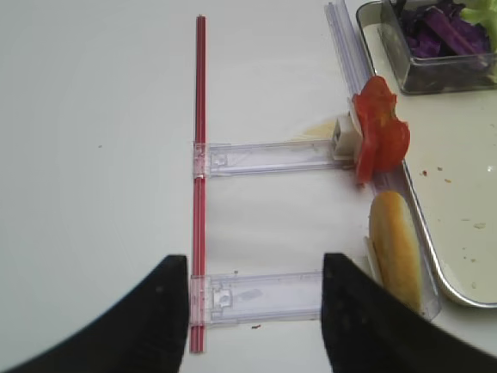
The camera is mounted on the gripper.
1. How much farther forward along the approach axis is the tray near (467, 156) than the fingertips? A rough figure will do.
11 inches
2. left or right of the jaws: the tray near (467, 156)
right
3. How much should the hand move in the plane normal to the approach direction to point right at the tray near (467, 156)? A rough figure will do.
right: 8 inches, then down: 2 inches
